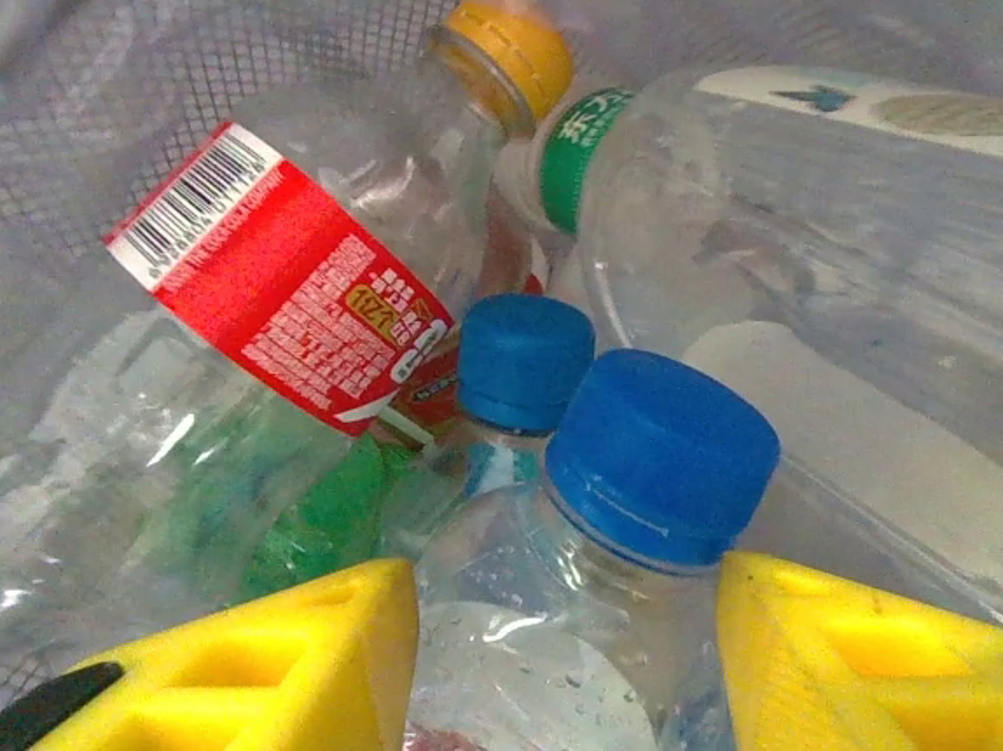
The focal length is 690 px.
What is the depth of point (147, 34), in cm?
12.9
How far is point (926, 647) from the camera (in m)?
0.069
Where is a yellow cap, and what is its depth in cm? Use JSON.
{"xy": [518, 39], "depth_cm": 14.2}
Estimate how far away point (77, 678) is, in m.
0.062
